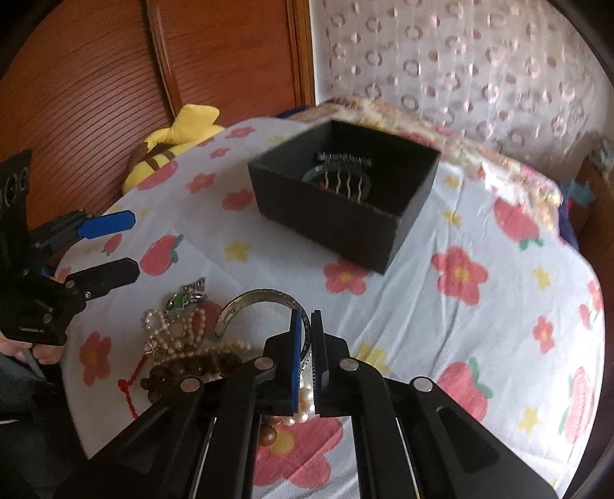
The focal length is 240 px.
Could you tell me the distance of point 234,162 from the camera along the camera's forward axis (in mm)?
292

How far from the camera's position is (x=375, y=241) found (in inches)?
5.74

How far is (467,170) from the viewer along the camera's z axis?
2.326 ft

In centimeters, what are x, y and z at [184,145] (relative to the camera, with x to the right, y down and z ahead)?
(-35.6, -33.1, 56.6)

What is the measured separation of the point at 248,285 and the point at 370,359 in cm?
10.2

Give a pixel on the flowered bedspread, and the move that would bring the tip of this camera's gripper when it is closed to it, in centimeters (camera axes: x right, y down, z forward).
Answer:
(480,238), offset (16.9, -5.6, 5.6)

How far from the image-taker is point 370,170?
0.229 meters

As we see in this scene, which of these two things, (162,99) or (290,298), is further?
(162,99)

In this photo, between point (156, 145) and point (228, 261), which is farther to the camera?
point (156, 145)

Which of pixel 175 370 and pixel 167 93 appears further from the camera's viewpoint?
pixel 167 93

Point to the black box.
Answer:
(345, 192)

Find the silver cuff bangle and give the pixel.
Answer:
(265,303)

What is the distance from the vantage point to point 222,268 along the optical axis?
0.609 feet

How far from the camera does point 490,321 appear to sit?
136 mm

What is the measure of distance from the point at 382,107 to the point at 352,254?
4.151 ft

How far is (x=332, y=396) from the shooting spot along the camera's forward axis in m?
0.071

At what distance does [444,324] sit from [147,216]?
0.329 metres

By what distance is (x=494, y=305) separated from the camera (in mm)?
143

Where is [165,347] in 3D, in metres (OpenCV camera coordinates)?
(-0.099, 0.062, 0.136)

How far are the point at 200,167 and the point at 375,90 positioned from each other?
1.971 meters
